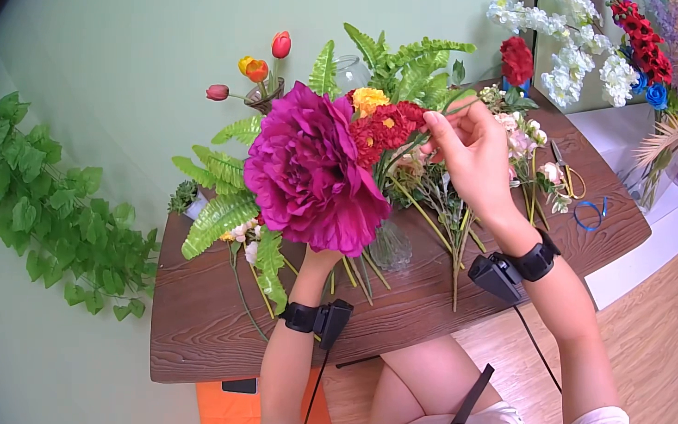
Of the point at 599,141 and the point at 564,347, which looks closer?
the point at 564,347

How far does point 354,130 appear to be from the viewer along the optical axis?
236mm

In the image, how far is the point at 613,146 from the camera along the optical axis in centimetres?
59.7

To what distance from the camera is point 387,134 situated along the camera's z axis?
0.255m

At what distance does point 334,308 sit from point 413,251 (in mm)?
191

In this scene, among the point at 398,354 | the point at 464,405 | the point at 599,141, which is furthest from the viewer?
the point at 599,141

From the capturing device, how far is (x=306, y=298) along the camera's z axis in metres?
0.343

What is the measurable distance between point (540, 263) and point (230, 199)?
12.69 inches

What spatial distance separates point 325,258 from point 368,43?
0.265 metres

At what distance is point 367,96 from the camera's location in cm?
26.6

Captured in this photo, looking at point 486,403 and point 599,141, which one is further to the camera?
point 599,141

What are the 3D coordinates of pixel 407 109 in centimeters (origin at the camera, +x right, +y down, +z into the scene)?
(6.4, -10.1, 26.0)

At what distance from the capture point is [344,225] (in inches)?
10.54

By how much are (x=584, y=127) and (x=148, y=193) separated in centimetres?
156.4

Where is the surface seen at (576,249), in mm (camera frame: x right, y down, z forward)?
(406, 58, 361)

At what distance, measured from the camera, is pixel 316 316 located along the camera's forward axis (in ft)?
1.167

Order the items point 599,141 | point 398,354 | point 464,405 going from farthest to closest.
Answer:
point 599,141
point 398,354
point 464,405

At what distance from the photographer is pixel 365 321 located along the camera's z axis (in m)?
0.436

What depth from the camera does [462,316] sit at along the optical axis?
38.5 cm

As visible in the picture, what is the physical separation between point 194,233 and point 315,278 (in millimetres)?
157

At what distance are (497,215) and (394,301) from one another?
264 millimetres

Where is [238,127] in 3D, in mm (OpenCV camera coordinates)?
(-116, -97, 300)
